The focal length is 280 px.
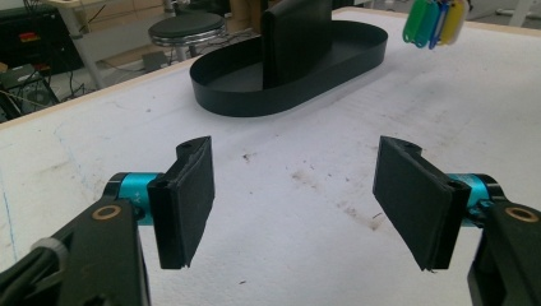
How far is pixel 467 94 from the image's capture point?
0.300m

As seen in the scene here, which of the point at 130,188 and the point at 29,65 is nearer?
the point at 130,188

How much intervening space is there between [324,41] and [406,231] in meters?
0.372

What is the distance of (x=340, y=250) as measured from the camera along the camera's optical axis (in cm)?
16.6

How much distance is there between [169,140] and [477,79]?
360 millimetres

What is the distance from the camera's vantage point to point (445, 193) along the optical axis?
2.77 inches

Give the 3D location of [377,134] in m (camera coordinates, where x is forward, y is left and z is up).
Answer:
(0.254, -0.099, 0.016)

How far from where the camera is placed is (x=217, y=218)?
19.1 cm

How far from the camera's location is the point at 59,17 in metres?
1.916

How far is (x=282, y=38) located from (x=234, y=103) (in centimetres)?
8.4

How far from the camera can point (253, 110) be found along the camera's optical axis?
28.8 centimetres

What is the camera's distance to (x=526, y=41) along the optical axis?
0.412 metres

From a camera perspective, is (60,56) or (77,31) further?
(60,56)

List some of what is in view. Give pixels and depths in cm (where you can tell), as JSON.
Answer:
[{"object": "black upright block", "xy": [296, 38], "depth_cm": 31.6}, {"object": "tags", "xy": [433, 22]}, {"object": "tray", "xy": [287, 96], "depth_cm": 29.2}]

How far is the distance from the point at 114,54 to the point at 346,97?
67.85 inches

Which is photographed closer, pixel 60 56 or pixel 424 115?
pixel 424 115

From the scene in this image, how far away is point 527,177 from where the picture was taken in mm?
202

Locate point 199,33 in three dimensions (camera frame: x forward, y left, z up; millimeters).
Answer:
(1038, 262, 446)
